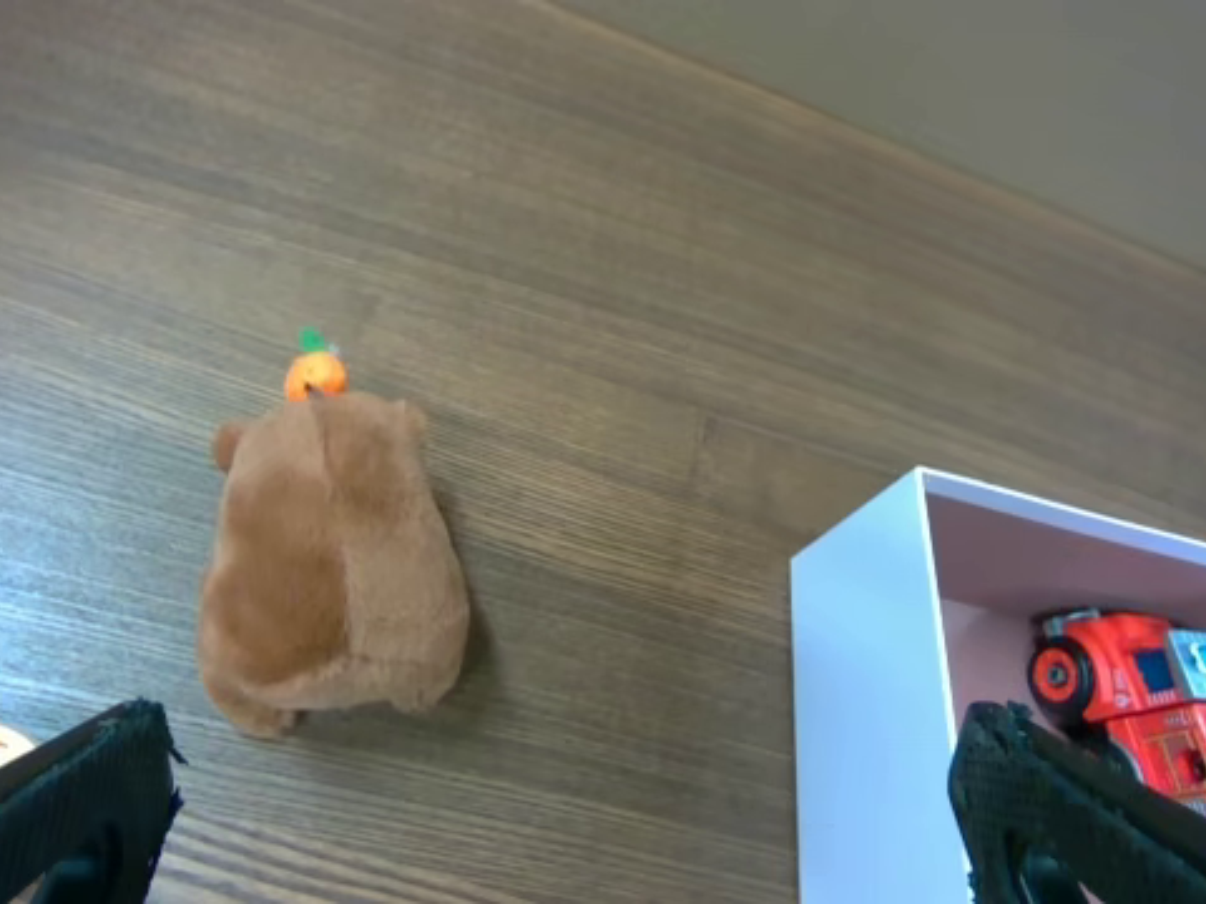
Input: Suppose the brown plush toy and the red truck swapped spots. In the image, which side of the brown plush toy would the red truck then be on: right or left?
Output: Left.
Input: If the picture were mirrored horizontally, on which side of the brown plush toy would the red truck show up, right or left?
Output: Left.
